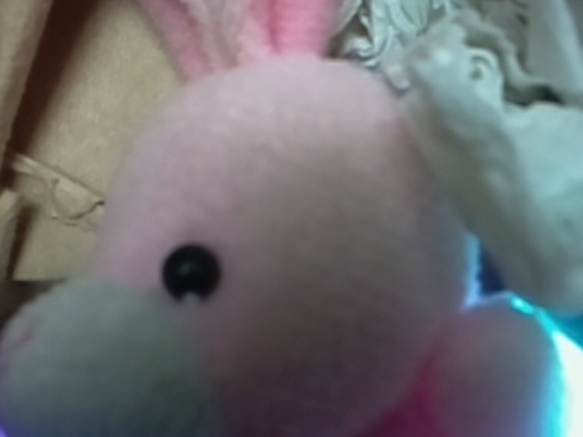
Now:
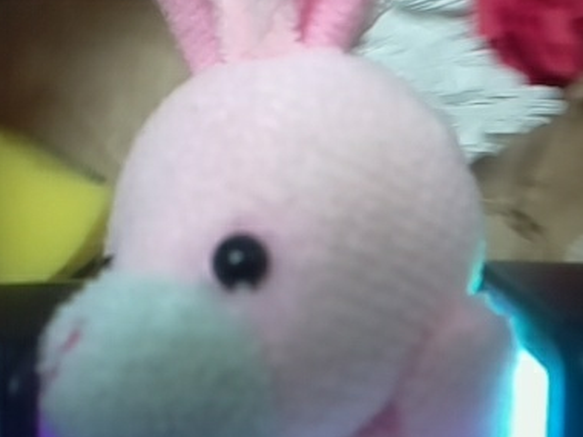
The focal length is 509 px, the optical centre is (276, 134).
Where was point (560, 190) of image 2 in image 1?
out of view
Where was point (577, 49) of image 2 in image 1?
out of view
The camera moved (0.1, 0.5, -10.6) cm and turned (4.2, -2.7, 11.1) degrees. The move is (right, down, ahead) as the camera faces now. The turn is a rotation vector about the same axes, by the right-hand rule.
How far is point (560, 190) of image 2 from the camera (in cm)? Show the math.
In image 1: out of view, so can't triangulate
Depth by eye ≈ 16.0 cm
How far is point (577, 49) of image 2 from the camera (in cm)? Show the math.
In image 1: out of view, so can't triangulate
Depth by eye ≈ 13.5 cm
